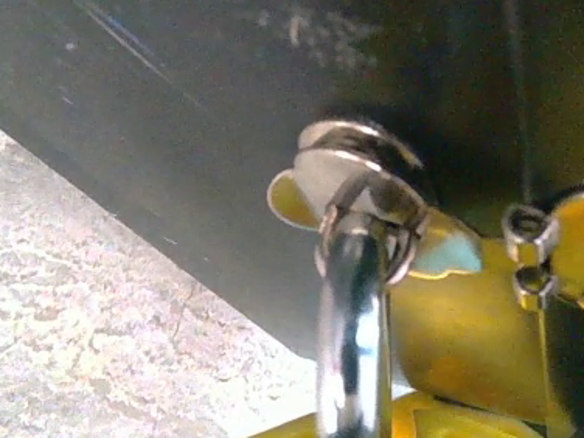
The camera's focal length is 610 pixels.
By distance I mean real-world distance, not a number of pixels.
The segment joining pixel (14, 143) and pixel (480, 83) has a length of 9.1 cm.
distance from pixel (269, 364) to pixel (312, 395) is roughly 4.4 cm
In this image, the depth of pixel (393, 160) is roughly 6.2 cm.
